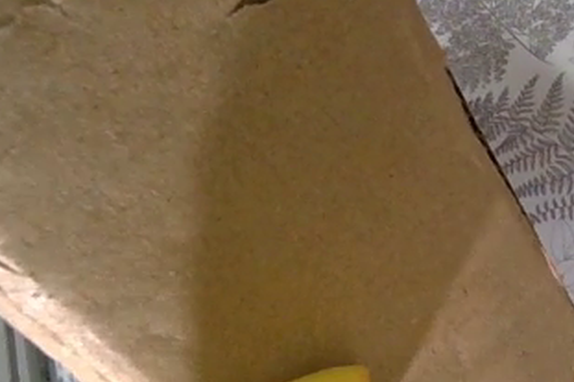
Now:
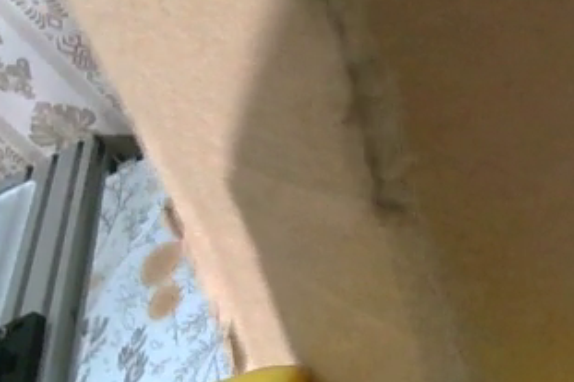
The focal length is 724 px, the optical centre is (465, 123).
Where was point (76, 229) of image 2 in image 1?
hidden
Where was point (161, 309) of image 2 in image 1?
hidden
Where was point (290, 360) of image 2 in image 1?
moved
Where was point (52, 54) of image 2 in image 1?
out of view
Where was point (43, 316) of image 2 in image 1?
out of view
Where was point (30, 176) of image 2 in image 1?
out of view
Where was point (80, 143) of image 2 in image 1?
out of view
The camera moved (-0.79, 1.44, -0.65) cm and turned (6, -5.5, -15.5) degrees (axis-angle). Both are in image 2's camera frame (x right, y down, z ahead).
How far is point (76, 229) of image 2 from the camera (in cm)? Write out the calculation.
In image 1: hidden, so can't triangulate
Depth ≈ 63.0 cm
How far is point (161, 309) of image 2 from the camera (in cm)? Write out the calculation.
In image 1: hidden, so can't triangulate
Depth ≈ 52.4 cm
